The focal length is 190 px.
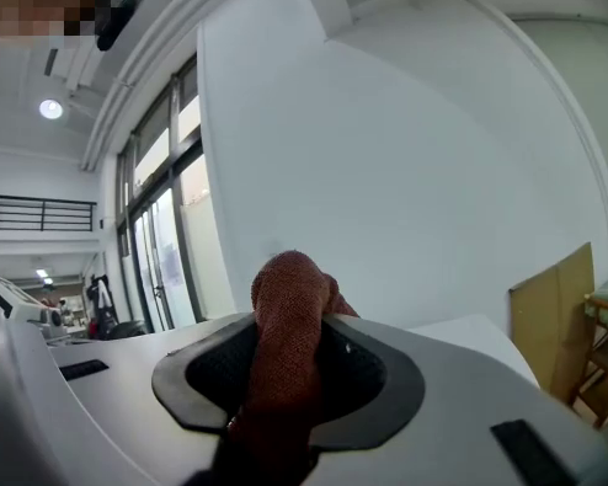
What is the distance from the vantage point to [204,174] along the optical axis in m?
1.764

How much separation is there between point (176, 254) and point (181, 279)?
1.021 feet

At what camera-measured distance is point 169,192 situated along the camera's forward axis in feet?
6.565

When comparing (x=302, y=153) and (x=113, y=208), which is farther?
(x=113, y=208)

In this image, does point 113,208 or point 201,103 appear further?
point 113,208

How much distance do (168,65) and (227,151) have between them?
3.233 metres

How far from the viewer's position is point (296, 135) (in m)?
0.934

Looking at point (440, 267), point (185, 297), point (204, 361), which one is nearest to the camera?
point (204, 361)

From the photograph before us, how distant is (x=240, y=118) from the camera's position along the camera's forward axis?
3.573ft

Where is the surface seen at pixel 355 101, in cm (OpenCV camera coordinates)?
(27.9, -71.5, 79.3)

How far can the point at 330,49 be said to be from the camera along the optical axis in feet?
2.637

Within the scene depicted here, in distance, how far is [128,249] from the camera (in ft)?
8.630

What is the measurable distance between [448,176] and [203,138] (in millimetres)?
1649

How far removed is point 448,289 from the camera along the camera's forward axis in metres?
0.689

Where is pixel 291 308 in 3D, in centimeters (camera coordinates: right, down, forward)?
(-0.6, 3.3, 9.2)

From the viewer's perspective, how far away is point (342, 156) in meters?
0.845

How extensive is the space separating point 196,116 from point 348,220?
2.421 metres

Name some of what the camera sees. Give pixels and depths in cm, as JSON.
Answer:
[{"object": "cloth", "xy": [288, 334], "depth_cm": 8.7}]
